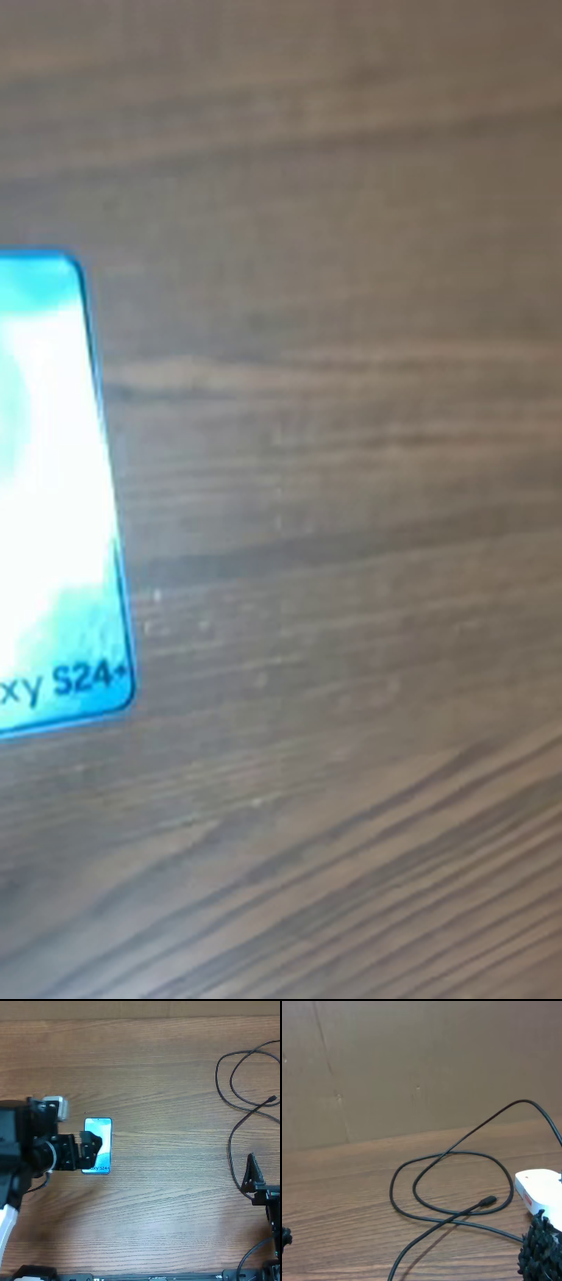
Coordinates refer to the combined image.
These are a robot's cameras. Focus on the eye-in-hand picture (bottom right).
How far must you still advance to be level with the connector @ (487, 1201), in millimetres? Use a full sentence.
Along where the gripper points, the separation between its tips and the connector @ (487, 1201) is 223 mm.

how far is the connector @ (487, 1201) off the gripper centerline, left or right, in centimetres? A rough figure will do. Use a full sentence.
The sideways correction needed to align the end effector with the connector @ (487, 1201) is 12 cm right.

